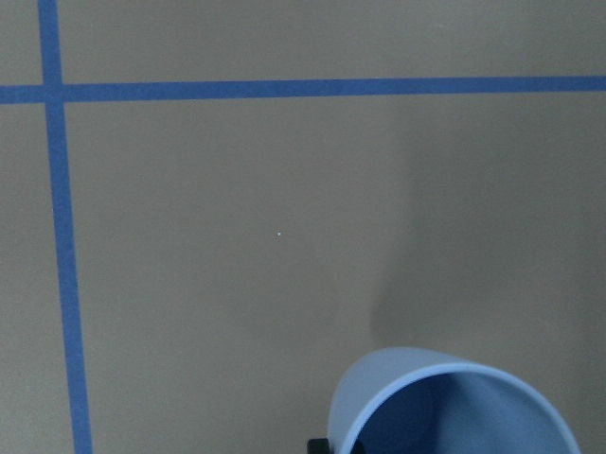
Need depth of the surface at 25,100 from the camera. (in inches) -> Around 9.5in.
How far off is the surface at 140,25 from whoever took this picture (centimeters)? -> Around 24.9cm.
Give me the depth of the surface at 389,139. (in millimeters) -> Around 275mm.
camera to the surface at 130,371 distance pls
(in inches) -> Around 10.2in.
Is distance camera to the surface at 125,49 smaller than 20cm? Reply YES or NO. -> NO.
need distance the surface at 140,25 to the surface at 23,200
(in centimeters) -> Around 11.9cm.
